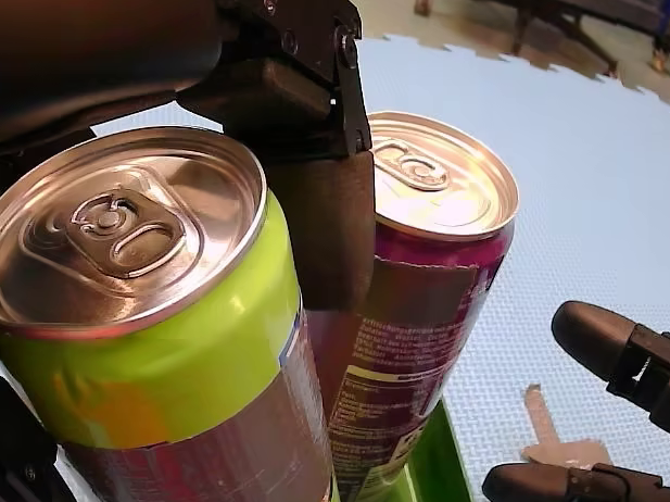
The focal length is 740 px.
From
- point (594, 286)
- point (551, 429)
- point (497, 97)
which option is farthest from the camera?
point (497, 97)

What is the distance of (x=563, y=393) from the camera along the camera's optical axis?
351 mm

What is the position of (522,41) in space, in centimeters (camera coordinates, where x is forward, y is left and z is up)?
(202.8, -57.0, 63.0)

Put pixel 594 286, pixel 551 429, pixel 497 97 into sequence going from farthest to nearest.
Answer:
pixel 497 97, pixel 594 286, pixel 551 429

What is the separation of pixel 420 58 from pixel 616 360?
0.483m

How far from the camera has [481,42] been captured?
6.370 ft

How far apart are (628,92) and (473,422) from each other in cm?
50.3

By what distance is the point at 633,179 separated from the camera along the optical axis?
543 mm

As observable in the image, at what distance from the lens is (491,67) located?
2.078 ft

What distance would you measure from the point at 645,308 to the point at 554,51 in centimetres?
181.5

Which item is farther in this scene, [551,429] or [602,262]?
[602,262]

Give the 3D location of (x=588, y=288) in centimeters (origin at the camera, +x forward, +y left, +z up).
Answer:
(42.0, -15.5, -2.1)

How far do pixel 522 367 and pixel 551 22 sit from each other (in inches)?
77.68

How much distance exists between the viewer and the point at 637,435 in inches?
13.33

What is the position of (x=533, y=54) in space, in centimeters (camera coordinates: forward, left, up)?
(197.9, -58.7, 57.6)

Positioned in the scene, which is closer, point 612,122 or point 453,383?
point 453,383

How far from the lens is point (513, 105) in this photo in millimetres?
584

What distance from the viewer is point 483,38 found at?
6.464 feet

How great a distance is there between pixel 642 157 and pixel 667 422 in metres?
0.478

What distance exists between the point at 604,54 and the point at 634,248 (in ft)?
6.137

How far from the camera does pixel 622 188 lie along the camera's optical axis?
0.526 m

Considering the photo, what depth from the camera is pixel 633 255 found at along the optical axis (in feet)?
1.508
